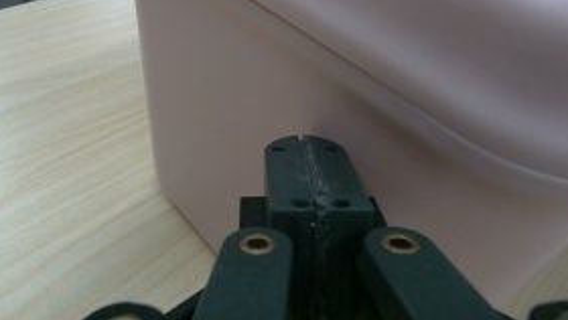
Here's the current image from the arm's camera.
Depth estimate for the surface at (564, 195), please. around 7.0 cm
The surface at (260, 256): more than 8.9 cm from the lens or not? Return a boolean. false
the surface at (76, 114) further from lens than the surface at (155, 65)
Return a boolean. true
What's the camera's distance to the surface at (380, 110)? around 8.5 cm
